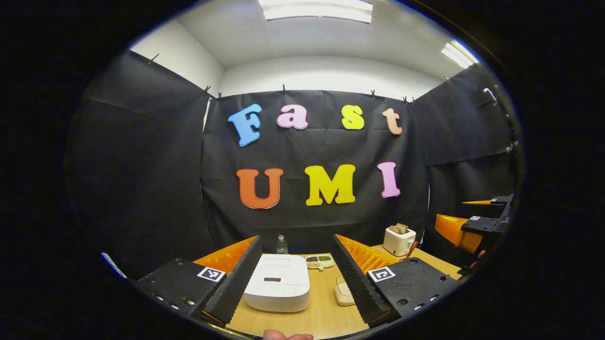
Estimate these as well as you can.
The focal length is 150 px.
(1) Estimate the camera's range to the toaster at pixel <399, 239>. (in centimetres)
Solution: Close to 57.9 centimetres.
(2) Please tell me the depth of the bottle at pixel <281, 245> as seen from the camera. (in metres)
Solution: Around 0.650 metres.
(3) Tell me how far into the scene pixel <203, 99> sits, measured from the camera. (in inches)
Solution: 31.1 inches or so.
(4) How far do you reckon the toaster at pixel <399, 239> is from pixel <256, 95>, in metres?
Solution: The distance is about 1.415 metres.
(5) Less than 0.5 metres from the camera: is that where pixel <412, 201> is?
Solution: Nope
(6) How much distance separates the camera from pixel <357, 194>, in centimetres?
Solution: Roughly 93.8 centimetres from the viewpoint.
